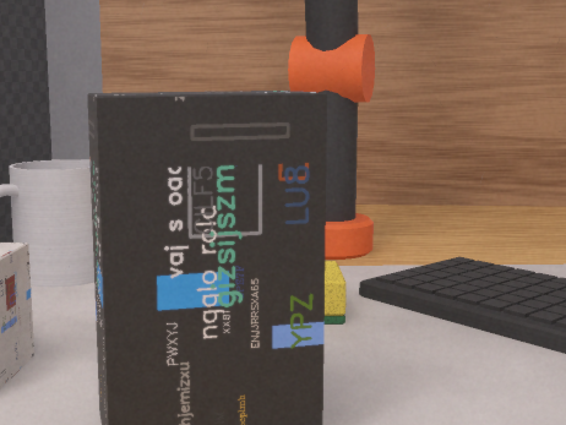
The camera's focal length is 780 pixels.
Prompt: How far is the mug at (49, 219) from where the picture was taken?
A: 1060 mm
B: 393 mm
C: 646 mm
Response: C: 646 mm

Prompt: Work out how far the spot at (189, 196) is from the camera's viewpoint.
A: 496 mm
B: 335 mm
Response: B: 335 mm

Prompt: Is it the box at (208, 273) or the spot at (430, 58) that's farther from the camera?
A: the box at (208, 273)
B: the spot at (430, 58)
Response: B: the spot at (430, 58)

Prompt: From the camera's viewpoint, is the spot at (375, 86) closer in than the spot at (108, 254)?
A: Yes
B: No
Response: B: No

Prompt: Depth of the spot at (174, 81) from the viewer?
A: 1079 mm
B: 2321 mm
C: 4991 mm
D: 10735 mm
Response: A: 1079 mm

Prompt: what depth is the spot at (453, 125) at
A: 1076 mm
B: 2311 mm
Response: A: 1076 mm

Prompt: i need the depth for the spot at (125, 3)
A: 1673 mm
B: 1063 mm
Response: B: 1063 mm

